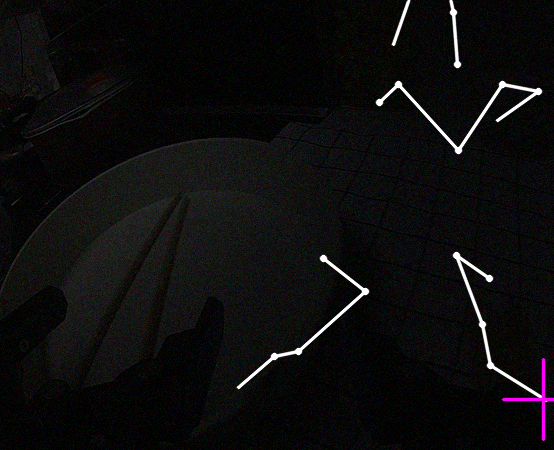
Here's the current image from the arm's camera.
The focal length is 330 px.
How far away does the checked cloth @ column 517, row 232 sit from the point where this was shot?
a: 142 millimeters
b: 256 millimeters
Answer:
b: 256 millimeters
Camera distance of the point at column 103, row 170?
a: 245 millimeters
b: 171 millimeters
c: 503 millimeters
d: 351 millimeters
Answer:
d: 351 millimeters
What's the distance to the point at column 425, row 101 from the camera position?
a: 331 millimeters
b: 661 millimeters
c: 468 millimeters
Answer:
c: 468 millimeters
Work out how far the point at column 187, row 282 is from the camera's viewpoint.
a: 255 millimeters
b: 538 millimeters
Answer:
a: 255 millimeters
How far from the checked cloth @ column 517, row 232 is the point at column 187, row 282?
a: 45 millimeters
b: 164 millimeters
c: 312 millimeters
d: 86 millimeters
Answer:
c: 312 millimeters
